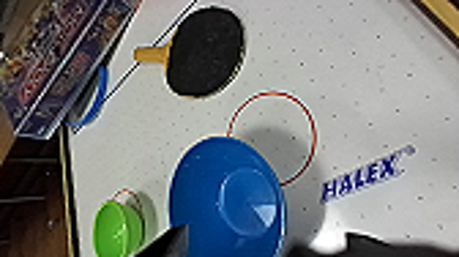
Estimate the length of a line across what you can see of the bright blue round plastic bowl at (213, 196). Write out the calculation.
True span ≈ 14.1 cm
Endpoints: (170, 196), (282, 196)
Span in the image = 282 - 170 = 112 px
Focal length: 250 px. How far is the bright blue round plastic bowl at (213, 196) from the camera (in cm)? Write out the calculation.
Depth = focal length * true span / span in the image = 250 * 14.1 / 112 = 31.5 cm
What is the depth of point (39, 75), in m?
0.56
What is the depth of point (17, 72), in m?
0.61
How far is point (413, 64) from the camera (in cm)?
22.8
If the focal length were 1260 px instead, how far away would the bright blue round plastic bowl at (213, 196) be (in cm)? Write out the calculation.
Depth = focal length * true span / span in the image = 1260 * 14.1 / 112 = 158.6 cm
